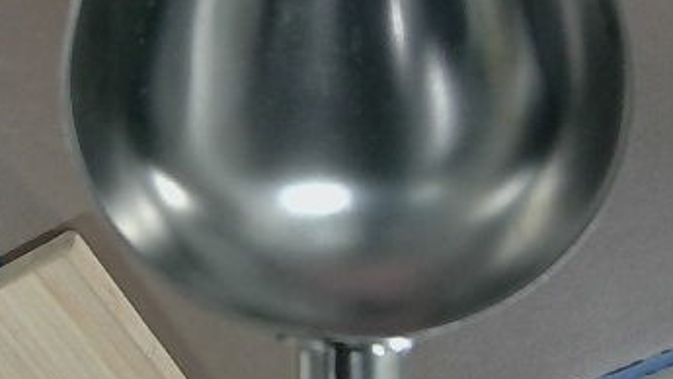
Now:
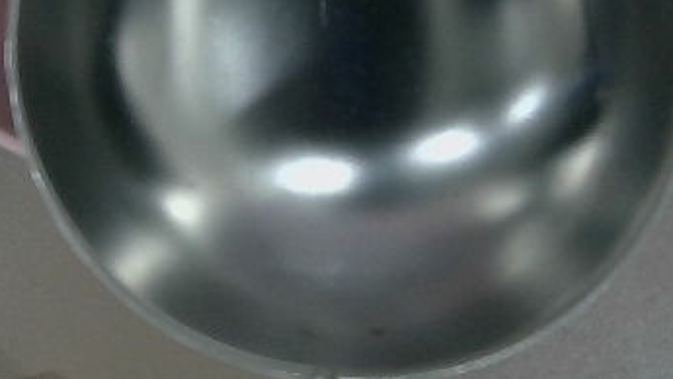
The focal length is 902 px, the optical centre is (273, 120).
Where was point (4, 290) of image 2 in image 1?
[40, 144]
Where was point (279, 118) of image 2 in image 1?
moved
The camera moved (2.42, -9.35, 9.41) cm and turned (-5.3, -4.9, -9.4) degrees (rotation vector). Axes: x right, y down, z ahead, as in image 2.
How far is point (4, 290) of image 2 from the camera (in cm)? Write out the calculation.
In image 1: (40, 144)
Lens distortion: small
With the camera's turn undone = (40, 144) rotated by (5.3, 4.9, 9.4) degrees = (126, 29)
Disparity in y = 29 - 290 = -261 px
Pixels from centre = 29 - 120 = -91 px
Depth = (focal length * move down - pixels from centre * move ahead) / disparity = (902 * (-9.35) - (-91) * 9.41) / (-261) = (-8433.7 - (-856.31)) / (-261) = -7577.39 / (-261) = 29.0 cm
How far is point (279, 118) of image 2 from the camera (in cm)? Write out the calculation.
In image 1: it moved, so can't triangulate
Depth ≈ 13.5 cm
